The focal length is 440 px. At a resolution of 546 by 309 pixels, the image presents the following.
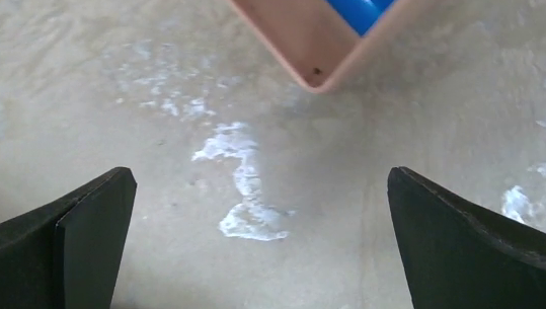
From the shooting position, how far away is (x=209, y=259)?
21.9 cm

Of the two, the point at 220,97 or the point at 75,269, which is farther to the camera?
the point at 220,97

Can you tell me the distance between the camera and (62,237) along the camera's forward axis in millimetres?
97

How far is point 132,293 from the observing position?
23.1 cm

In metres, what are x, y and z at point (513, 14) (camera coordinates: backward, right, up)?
(-0.175, 0.097, 0.056)

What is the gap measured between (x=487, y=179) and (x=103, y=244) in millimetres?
151

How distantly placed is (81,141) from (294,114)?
0.374ft

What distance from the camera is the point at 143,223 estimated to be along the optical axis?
0.738 ft

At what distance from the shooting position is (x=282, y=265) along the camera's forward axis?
0.690 feet

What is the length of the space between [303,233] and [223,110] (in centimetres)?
6.8

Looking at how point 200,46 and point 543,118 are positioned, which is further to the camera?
point 200,46

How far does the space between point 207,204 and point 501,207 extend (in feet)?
0.430

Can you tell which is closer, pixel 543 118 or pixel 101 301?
pixel 101 301

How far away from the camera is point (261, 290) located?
0.703ft

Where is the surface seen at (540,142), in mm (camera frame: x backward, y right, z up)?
(-179, 108, 5)

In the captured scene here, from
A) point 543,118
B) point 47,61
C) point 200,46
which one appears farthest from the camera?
point 47,61

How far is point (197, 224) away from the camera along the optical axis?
8.58 inches

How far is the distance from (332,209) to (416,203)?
7.8cm

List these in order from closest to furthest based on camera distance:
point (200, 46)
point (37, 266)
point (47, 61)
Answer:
point (37, 266), point (200, 46), point (47, 61)

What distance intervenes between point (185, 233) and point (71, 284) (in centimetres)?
11.9

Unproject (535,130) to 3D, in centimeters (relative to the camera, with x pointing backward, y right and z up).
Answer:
(-17.9, 10.6, 1.0)

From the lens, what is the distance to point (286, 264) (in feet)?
0.689

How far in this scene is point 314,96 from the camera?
0.197 m
